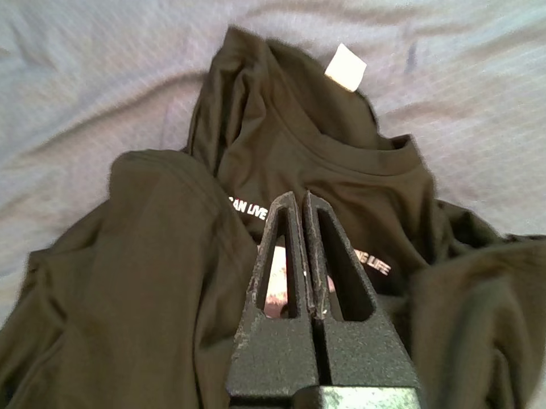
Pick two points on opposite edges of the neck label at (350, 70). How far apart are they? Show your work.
Physical size ≈ 2.9 cm
Opposite edges: (332, 58), (362, 78)
Size in pixels = √((362 − 332)² + (78 − 58)²) = 36 px
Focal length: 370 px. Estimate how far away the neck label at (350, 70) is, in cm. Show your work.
Distance from the camera = focal length × physical size ÷ size in pixels = 370 × 2.9 ÷ 36 = 29.8 cm
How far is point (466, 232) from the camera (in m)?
0.272
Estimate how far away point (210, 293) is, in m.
0.257
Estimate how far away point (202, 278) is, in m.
0.253
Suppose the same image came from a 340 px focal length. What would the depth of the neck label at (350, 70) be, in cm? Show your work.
Distance from the camera = focal length × physical size ÷ size in pixels = 340 × 2.9 ÷ 36 = 27.4 cm
